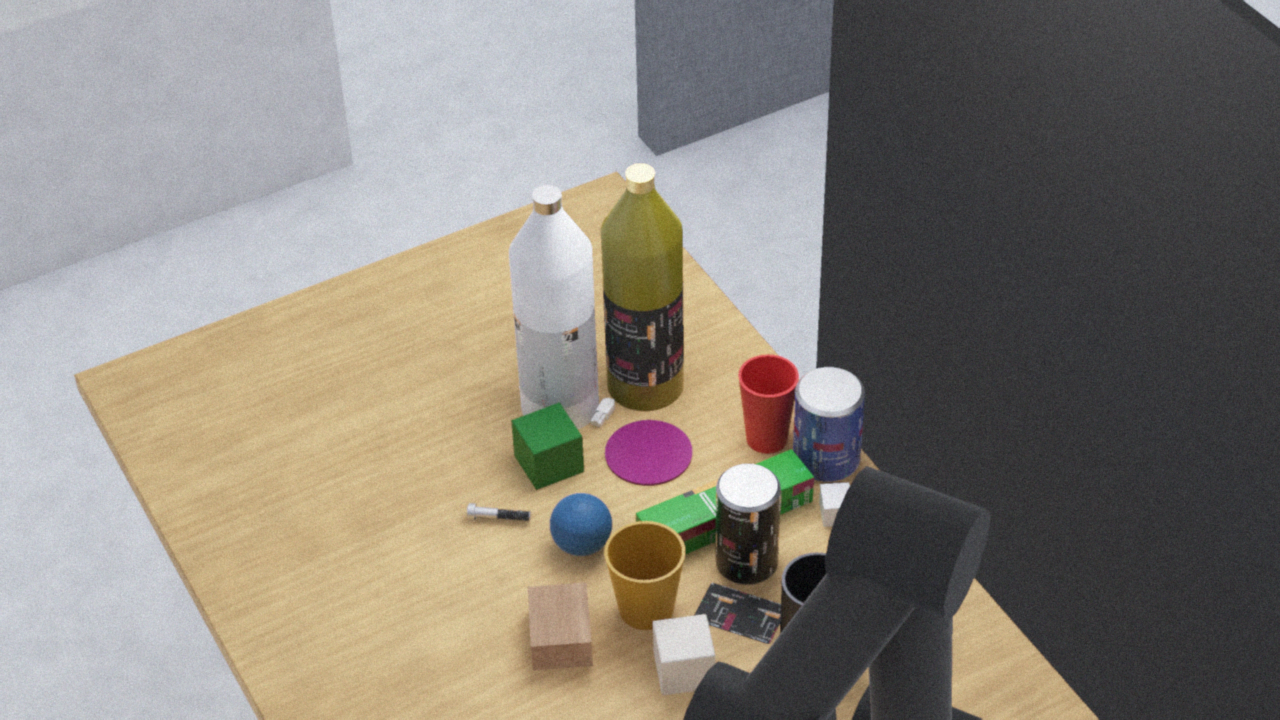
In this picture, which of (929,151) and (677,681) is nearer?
(677,681)

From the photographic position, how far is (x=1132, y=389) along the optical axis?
258.2 centimetres

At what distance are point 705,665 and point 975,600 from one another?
305 millimetres

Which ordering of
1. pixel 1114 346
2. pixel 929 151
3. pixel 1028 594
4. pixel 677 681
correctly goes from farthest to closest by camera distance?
pixel 1028 594, pixel 929 151, pixel 1114 346, pixel 677 681

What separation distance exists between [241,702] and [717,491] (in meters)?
1.36

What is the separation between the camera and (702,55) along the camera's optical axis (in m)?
4.21

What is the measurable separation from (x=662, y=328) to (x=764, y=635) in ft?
1.20

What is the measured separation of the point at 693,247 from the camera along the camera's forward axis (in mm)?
4130

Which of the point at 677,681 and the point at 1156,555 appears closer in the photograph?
the point at 677,681

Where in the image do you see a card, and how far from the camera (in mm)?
(740, 613), 2342 mm

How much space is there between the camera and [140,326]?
13.156 ft

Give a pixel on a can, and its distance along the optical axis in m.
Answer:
(747, 524), 2.298 m

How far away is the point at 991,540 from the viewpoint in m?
3.04

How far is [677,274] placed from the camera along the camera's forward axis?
2.44 m

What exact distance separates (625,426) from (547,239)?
0.908 ft

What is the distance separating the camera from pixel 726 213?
419.6 centimetres

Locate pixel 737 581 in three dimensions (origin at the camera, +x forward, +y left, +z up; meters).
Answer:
(2.363, -0.102, -0.231)

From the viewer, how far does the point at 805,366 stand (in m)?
3.90

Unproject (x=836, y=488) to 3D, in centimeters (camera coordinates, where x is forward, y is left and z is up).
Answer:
(242.4, -21.0, -13.7)
